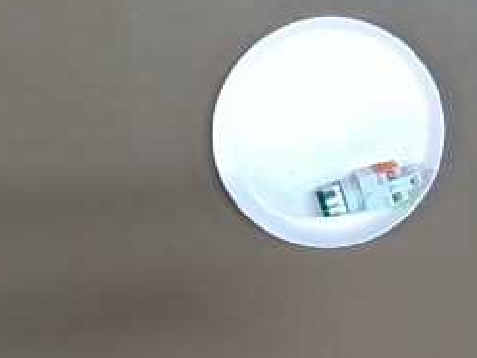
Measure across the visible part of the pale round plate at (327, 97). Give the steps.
True span ≈ 18.3 cm
Edges: (328, 18), (328, 247)
Span in the image = 247 - 18 = 229 px
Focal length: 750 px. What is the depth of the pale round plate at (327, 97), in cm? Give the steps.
Depth = focal length * true span / span in the image = 750 * 18.3 / 229 = 59.9 cm
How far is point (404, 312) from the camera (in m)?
0.631
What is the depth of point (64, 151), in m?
0.622
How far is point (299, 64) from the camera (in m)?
0.592
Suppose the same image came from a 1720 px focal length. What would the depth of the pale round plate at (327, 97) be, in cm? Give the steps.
Depth = focal length * true span / span in the image = 1720 * 18.3 / 229 = 137.4 cm
